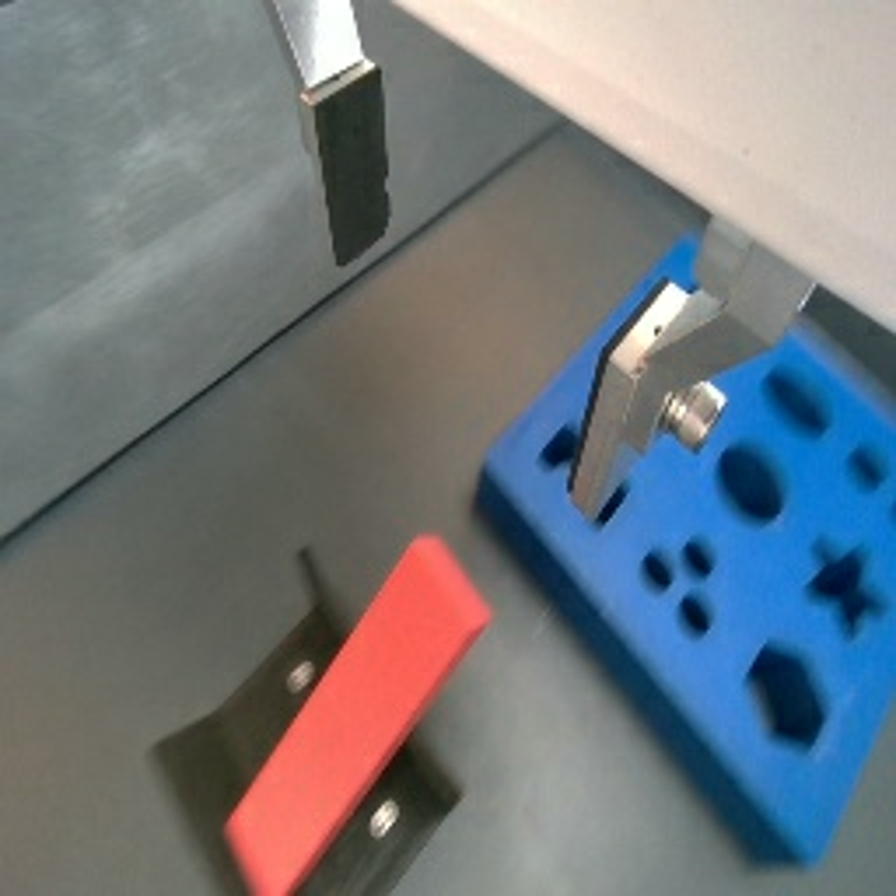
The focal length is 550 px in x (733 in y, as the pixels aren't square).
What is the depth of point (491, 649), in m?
0.34
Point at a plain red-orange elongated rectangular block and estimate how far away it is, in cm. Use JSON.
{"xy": [428, 614], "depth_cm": 23.7}
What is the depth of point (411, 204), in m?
0.46
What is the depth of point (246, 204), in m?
0.40
